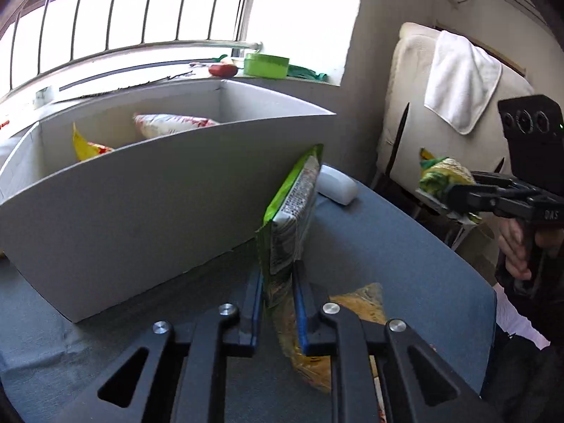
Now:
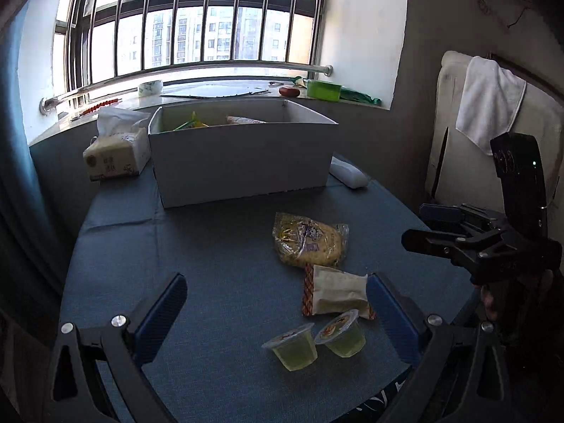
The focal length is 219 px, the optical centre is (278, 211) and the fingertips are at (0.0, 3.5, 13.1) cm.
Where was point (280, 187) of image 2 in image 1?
[249, 234]
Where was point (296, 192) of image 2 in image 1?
[275, 235]
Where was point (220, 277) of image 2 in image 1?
out of view
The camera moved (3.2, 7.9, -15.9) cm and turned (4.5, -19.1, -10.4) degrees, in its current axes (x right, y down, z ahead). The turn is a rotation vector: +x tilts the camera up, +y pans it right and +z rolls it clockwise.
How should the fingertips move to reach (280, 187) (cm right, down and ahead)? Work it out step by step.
In image 1: (249, 234)
Lens distortion: small
Corrected for the turn = (249, 234) rotated by (-4.5, 19.1, 10.4) degrees = (317, 253)
Shift in y = 253 - 187 = 66 px
Pixels from centre = 253 - 211 = 42 px
Depth = (focal length × move down - pixels from centre × move ahead) / shift = (219 × 7.9 - 42 × (-15.9)) / 66 = (1730.1 - (-667.8)) / 66 = 2397.9 / 66 = 36.3 cm
Right of the camera = (x - centre x) × depth / focal length = (280 - 278) × 36.3 / 219 = 0.3 cm
Down from the camera = (y - centre y) × depth / focal length = (187 - 211) × 36.3 / 219 = -4.0 cm
From the fingertips = (right, down, depth) - fingertips = (0.3, -4.0, 36.3) - (0.0, 3.5, 13.1) = (0.3, -7.5, 23.2) cm
Between the fingers? no
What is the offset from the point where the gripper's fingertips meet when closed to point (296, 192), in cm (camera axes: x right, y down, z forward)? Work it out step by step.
In image 1: (275, 235)
Lens distortion: small
Corrected for the turn = (275, 235) rotated by (-4.5, 19.1, 10.4) degrees = (344, 260)
Shift in y = 260 - 192 = 68 px
Pixels from centre = 260 - 211 = 49 px
Depth = (focal length × move down - pixels from centre × move ahead) / shift = (219 × 7.9 - 49 × (-15.9)) / 68 = (1730.1 - (-779.1)) / 68 = 2509.2 / 68 = 36.9 cm
Right of the camera = (x - centre x) × depth / focal length = (296 - 278) × 36.9 / 219 = 3.0 cm
Down from the camera = (y - centre y) × depth / focal length = (192 - 211) × 36.9 / 219 = -3.2 cm
From the fingertips = (right, down, depth) - fingertips = (3.0, -3.2, 36.9) - (0.0, 3.5, 13.1) = (3.0, -6.7, 23.8) cm
Between the fingers? no
